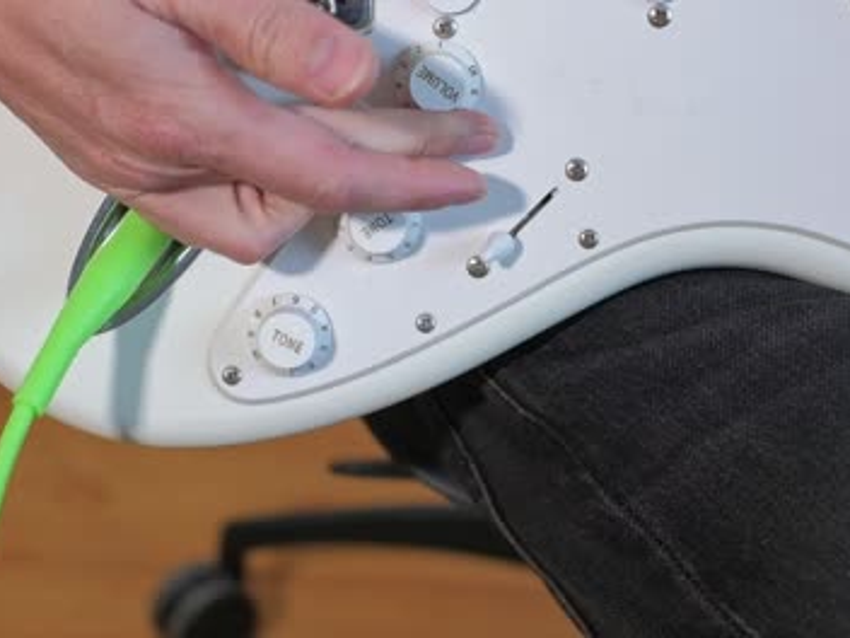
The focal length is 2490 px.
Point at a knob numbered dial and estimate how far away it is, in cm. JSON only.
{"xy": [438, 78], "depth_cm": 76.8}
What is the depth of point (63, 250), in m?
0.823
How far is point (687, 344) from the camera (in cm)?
75.7
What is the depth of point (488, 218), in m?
0.785
